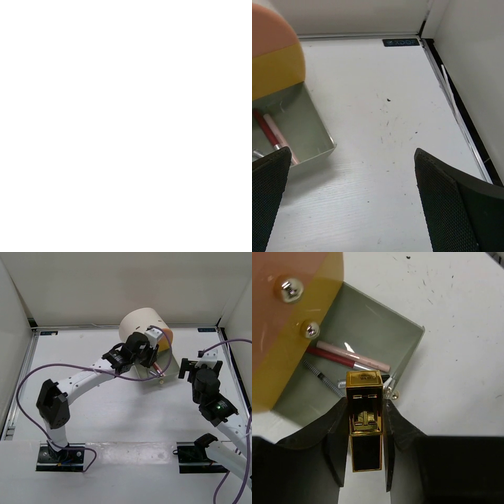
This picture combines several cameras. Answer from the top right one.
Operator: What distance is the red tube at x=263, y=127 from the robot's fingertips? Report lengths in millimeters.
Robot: That's about 309 mm.
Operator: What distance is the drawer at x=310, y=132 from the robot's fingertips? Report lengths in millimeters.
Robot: That's about 251 mm.
